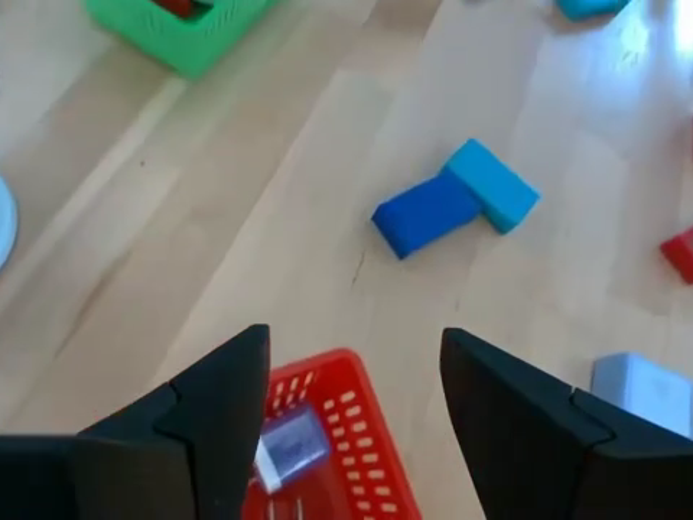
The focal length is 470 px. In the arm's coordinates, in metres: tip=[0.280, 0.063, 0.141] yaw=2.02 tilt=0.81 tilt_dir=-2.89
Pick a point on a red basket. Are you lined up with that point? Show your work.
Red basket: pixel (355, 490)
Where the gripper would land if it went straight down: (281, 414)
Gap right in the image ≈ 0.038 m
Gap up in the image ≈ -0.032 m
Image right, in the arm's axes = (cos(yaw), sin(yaw)) = (cos(2.02), sin(2.02)) = (-0.434, 0.901)
Image up, in the arm's axes = (-sin(yaw), cos(yaw)) = (-0.901, -0.434)
Move = gap right × image right + gap up × image up = 0.038 × (-0.434, 0.901) + (-0.032) × (-0.901, -0.434) = (0.012, 0.048) m
Goal = tip + move = (0.280, 0.063) + (0.012, 0.048) = (0.292, 0.111) m
Distance to move = √(0.012² + 0.048²) = 0.049 m
Lined up (within 0.02 m)? 0.049 ≥ 0.02, so no
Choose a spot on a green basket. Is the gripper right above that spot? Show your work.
Green basket: pixel (188, 42)
Where the gripper would land if it went straight down: (281, 414)
Gap right in the image ≈ -0.065 m
Gap up in the image ≈ 0.207 m
Image right, in the arm's axes = (cos(yaw), sin(yaw)) = (cos(2.02), sin(2.02)) = (-0.434, 0.901)
Image up, in the arm's axes = (-sin(yaw), cos(yaw)) = (-0.901, -0.434)
Move = gap right × image right + gap up × image up = -0.065 × (-0.434, 0.901) + 0.207 × (-0.901, -0.434) = (-0.158, -0.148) m
Goal = tip + move = (0.280, 0.063) + (-0.158, -0.148) = (0.122, -0.085) m
Distance to move = √((-0.158)² + (-0.148)²) = 0.216 m
Lined up (within 0.02 m)? 0.216 ≥ 0.02, so no
